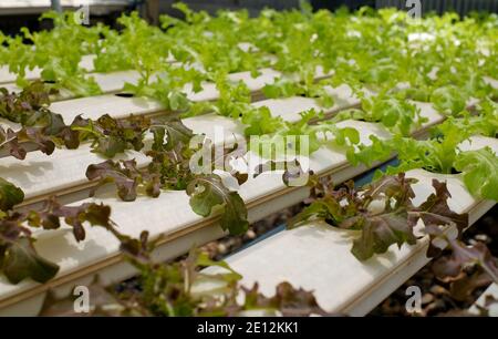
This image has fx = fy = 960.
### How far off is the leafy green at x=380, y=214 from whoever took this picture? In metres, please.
About 0.965 metres.

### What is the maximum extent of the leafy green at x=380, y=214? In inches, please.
I'd say 7.1 inches.

